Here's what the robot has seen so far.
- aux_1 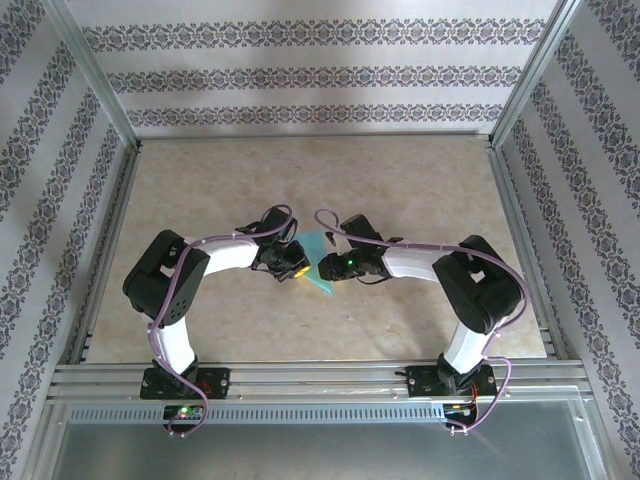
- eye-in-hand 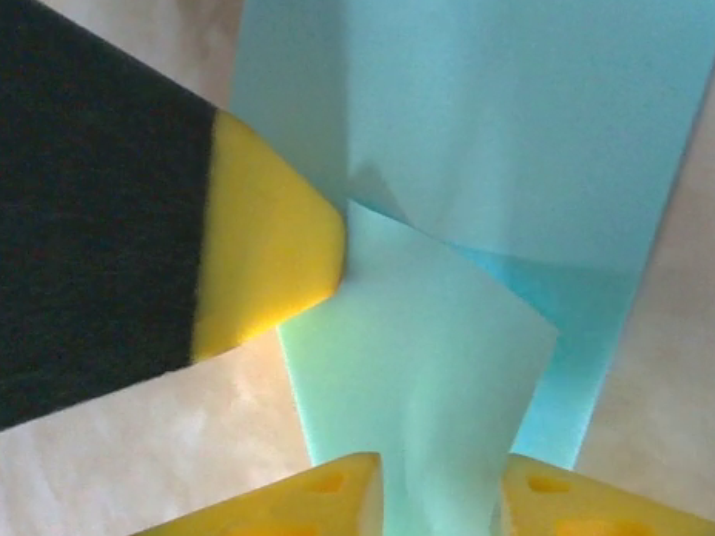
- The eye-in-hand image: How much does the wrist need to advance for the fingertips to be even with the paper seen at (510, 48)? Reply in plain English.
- I'd say 1.4 in.
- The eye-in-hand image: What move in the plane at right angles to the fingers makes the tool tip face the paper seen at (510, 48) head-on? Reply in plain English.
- Move 0.5 in to the right and 2.3 in up.
